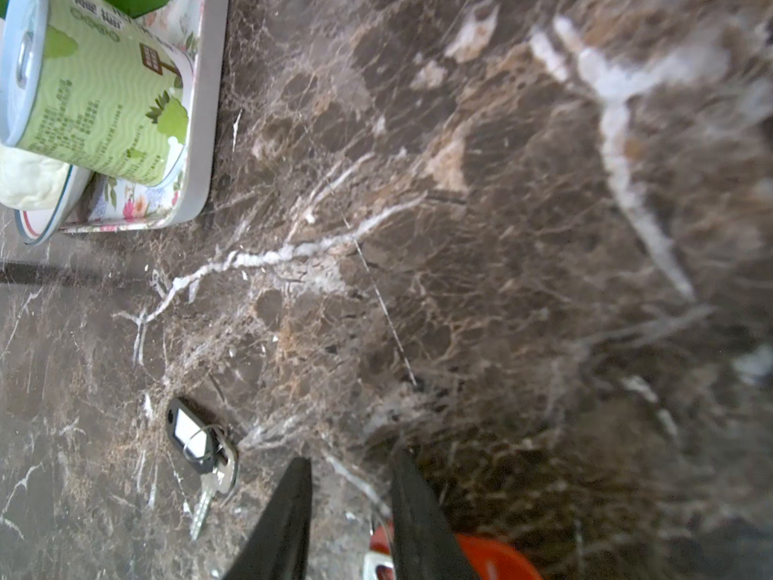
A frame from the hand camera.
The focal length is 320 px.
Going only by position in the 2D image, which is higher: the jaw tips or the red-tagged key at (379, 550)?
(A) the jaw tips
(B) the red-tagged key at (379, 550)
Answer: (A)
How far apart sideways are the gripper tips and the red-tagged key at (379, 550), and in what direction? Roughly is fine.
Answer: Right by 1 cm
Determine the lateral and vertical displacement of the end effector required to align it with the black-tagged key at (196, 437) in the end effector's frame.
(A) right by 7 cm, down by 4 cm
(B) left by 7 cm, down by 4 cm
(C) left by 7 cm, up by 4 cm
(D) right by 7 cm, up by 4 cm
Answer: (B)
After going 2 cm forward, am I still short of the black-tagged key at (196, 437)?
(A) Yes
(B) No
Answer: (A)
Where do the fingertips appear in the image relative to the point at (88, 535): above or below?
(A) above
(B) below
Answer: (A)
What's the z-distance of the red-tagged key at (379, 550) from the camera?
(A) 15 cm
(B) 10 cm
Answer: (B)
